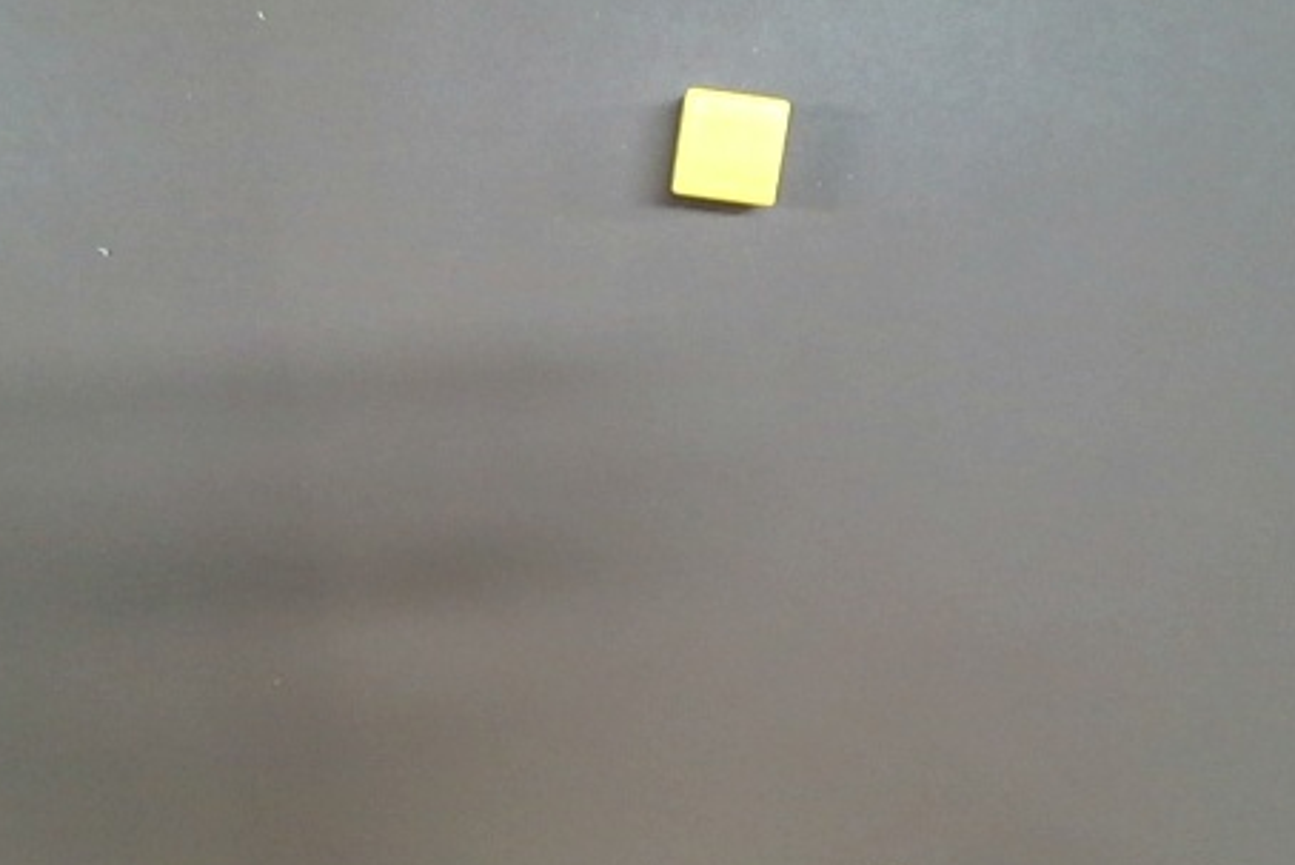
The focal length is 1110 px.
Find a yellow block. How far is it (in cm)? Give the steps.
Position in the image: (728, 141)
Edge pixels: (723, 202), (738, 92)
Apparent size = sqrt((738 - 723)^2 + (202 - 92)^2) = 111 px
Physical size: about 5.2 cm
Depth = focal length * physical size / apparent size = 1110 * 5.2 / 111 = 52.0 cm
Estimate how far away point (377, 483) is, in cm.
63.4
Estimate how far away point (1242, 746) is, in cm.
65.6
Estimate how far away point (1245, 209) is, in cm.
57.2
